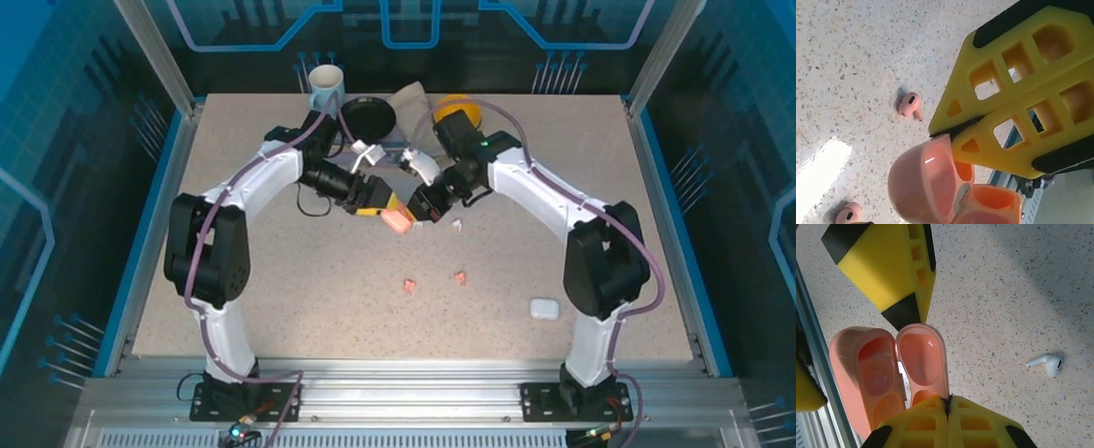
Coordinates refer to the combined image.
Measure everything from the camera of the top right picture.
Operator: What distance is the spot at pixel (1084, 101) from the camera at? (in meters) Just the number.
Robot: 0.10
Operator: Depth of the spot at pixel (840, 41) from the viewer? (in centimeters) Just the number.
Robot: 25
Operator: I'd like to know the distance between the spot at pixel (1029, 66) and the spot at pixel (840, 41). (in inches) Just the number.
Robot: 7
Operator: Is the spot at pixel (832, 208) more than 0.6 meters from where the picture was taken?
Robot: Nope
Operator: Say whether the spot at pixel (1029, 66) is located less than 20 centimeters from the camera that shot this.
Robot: Yep
